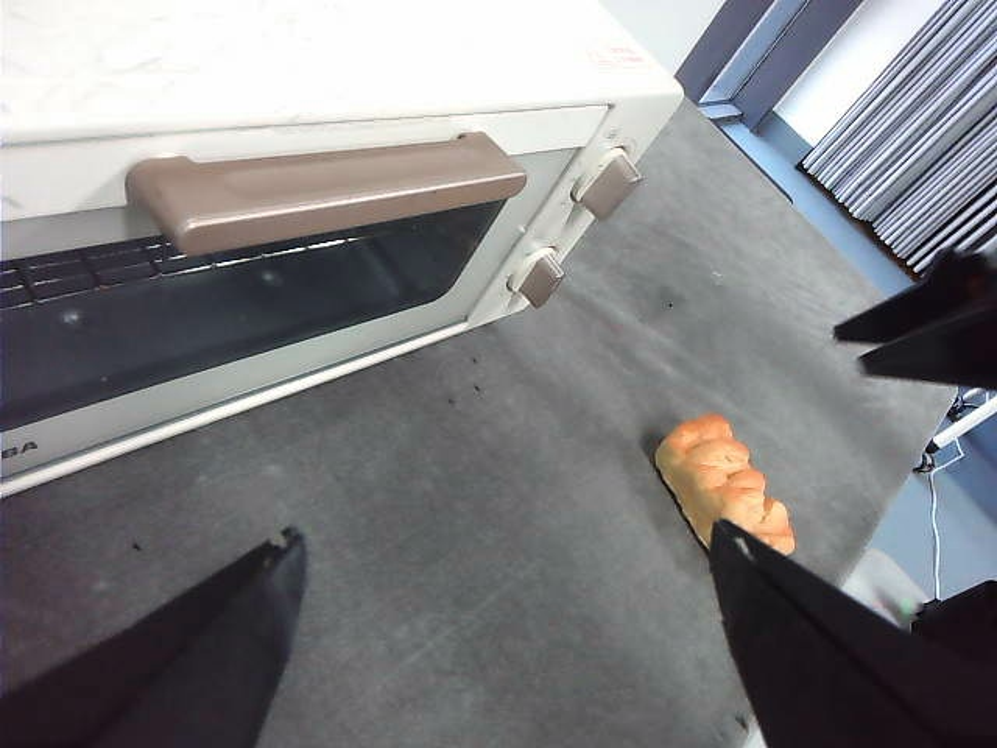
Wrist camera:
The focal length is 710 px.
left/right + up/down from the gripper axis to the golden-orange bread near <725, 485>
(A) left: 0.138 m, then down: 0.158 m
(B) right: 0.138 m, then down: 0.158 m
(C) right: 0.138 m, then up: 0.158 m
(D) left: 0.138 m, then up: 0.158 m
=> (B) right: 0.138 m, then down: 0.158 m
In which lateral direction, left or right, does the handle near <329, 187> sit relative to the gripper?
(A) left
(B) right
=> (A) left
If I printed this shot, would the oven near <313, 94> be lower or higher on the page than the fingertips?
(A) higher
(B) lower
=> (A) higher
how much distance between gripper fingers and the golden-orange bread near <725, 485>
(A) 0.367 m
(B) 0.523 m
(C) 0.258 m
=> (A) 0.367 m
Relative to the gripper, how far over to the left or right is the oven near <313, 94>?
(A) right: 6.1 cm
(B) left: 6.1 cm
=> (B) left: 6.1 cm
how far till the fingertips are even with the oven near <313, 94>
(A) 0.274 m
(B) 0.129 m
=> (B) 0.129 m
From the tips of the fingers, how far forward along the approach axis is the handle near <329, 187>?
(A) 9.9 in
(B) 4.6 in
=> (B) 4.6 in
